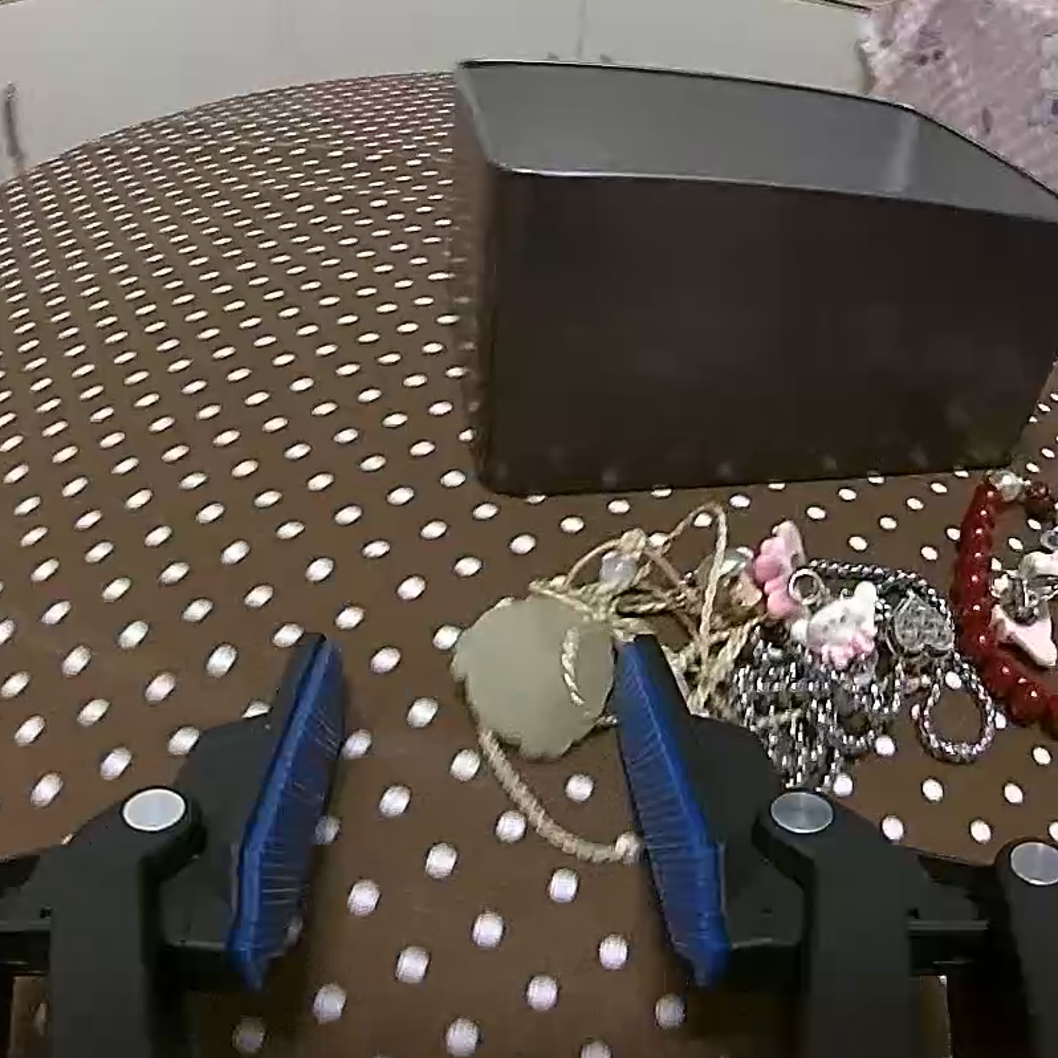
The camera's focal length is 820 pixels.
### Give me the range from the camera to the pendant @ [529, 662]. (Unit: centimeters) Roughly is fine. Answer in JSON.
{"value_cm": 13}

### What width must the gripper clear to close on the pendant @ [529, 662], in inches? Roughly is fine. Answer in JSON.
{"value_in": 1}

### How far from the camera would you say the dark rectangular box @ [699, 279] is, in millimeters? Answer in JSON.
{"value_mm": 139}

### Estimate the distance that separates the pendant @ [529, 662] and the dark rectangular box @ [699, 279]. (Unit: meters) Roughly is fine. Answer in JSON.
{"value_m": 0.07}

